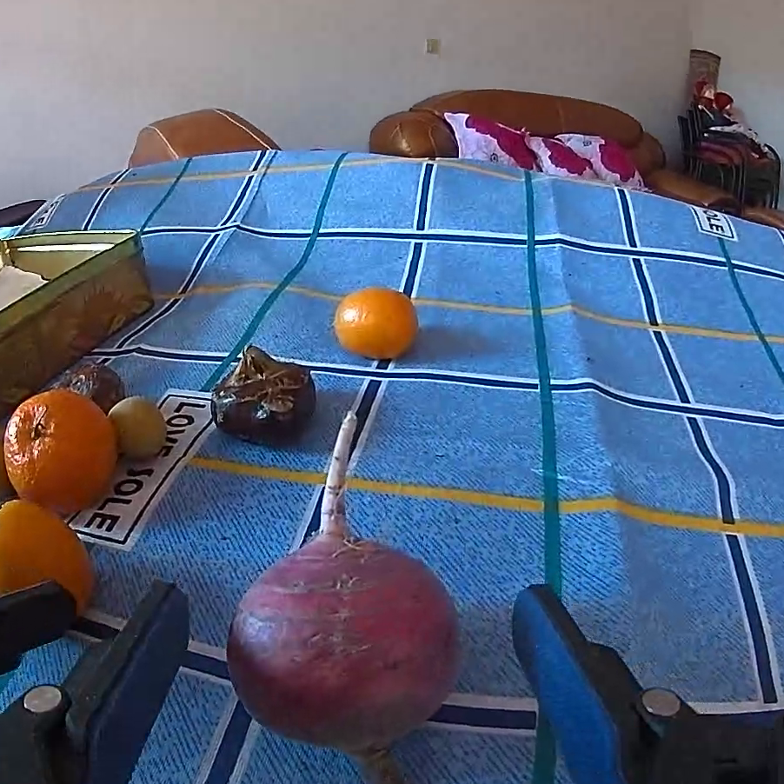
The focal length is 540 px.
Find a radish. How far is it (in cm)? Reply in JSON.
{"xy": [342, 651], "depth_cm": 9.4}
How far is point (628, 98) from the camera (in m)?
2.731
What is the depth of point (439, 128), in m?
2.190
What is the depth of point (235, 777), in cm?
11.3
